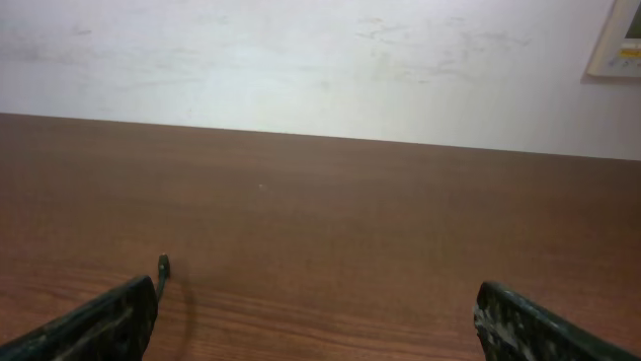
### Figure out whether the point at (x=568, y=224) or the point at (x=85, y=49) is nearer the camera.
The point at (x=568, y=224), it seems.

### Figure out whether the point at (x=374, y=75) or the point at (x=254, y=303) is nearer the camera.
The point at (x=254, y=303), it seems.

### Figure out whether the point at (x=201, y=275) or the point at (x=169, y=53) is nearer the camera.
The point at (x=201, y=275), it seems.

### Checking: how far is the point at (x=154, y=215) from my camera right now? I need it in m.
Its depth is about 0.406 m.

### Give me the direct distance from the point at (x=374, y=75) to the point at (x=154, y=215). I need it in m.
Roughly 0.405 m in a straight line.

